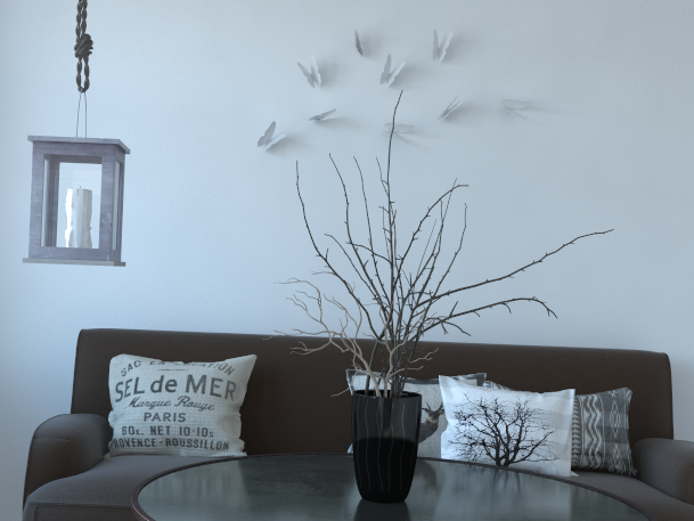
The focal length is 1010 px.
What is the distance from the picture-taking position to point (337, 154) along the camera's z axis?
388 cm

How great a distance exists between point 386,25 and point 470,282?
1.03 metres

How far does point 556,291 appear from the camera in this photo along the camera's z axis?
3.91 m

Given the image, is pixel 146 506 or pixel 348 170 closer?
pixel 146 506

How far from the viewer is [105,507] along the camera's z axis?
2.88 metres

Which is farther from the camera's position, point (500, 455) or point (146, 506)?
point (500, 455)

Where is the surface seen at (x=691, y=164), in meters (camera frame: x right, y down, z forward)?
(1.30, -0.36, 3.93)

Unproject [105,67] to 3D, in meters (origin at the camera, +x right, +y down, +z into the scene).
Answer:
(-0.93, -0.75, 3.86)

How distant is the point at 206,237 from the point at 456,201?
3.17ft

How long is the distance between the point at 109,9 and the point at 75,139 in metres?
1.55

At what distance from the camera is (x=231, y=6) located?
3876 millimetres

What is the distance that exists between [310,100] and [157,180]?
2.18ft

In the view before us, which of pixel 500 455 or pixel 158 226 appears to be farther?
pixel 158 226

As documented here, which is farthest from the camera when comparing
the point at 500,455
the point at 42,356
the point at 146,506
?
the point at 42,356

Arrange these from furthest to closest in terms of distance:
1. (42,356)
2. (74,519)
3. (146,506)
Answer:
(42,356) > (74,519) > (146,506)

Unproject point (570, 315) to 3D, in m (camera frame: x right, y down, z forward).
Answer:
(0.85, 0.21, 3.91)

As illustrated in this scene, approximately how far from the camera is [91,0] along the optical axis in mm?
3859

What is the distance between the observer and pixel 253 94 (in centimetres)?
388

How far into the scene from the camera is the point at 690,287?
3922mm

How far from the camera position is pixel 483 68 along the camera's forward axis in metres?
3.91

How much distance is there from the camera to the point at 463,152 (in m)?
3.90

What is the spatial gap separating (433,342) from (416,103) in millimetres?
923

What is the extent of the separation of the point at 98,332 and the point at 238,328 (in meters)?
0.54
